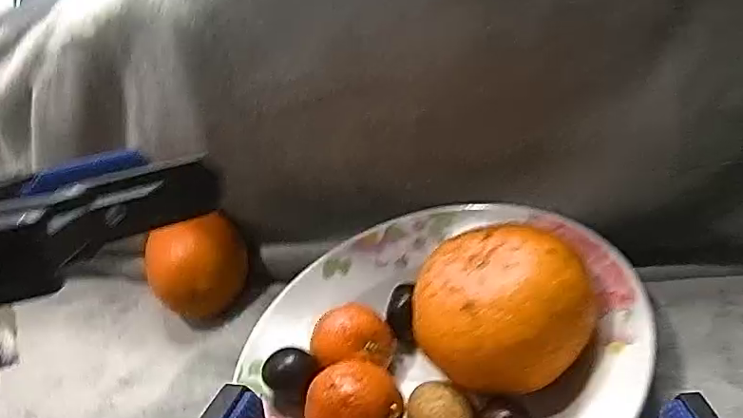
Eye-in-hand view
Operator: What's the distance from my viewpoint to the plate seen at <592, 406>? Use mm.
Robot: 205 mm
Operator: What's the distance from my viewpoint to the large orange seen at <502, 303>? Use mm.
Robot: 202 mm
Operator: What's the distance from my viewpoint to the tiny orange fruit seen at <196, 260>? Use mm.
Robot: 304 mm
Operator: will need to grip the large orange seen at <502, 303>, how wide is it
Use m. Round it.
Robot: 0.07 m
